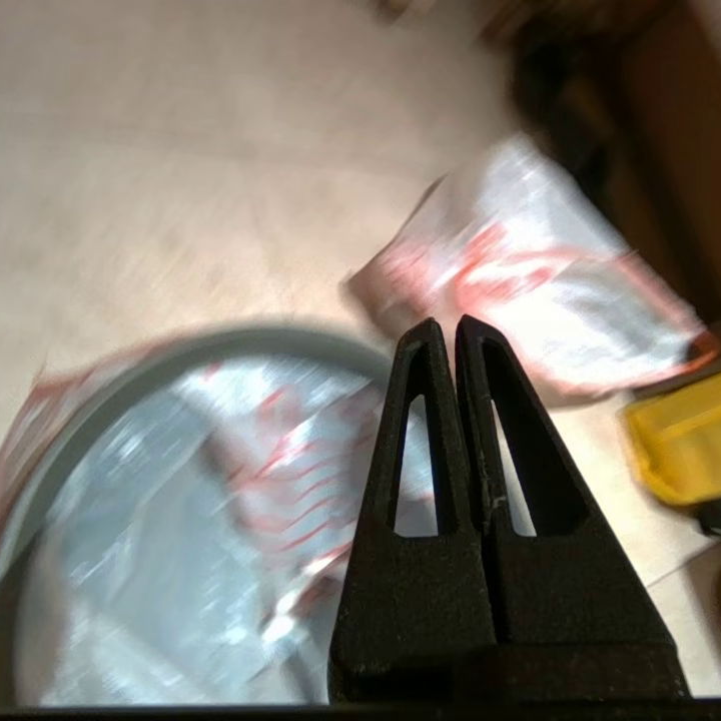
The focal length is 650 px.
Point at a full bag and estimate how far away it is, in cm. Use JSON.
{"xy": [542, 269], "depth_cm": 71.3}
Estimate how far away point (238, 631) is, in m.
0.339
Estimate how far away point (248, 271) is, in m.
0.691
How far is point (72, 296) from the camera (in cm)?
57.3
